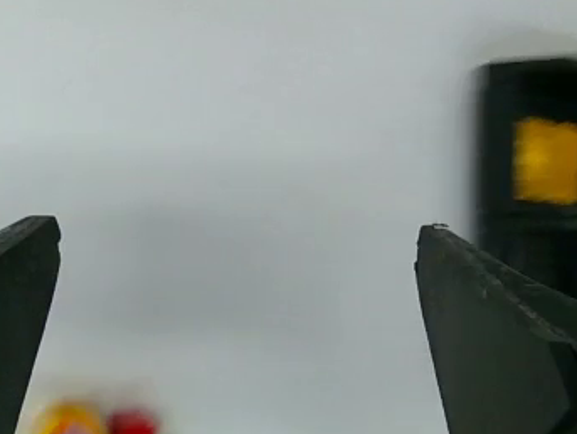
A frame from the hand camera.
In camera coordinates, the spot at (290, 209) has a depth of 47.4 centimeters.
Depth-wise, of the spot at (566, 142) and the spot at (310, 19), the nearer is the spot at (310, 19).
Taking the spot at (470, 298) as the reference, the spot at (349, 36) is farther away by 38.6 centimeters.
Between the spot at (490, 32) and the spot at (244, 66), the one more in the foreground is the spot at (244, 66).
